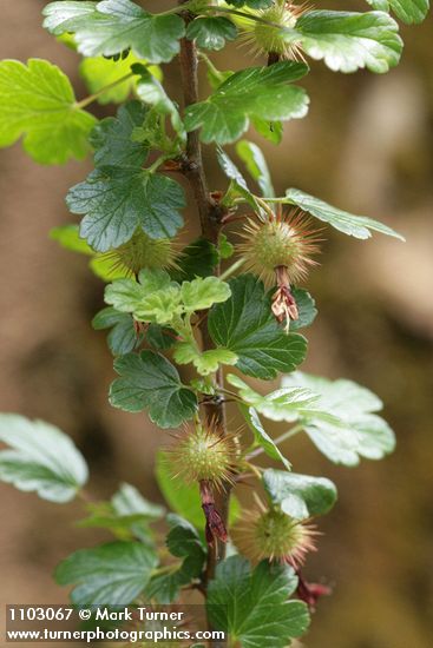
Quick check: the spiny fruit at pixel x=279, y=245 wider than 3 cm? No.
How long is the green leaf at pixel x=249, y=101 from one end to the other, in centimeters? 2.6
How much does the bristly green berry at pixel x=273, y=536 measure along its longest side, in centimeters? 1.8
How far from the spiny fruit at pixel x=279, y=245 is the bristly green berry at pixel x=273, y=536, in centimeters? 6.5
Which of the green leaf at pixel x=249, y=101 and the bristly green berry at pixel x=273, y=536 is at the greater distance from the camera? bristly green berry
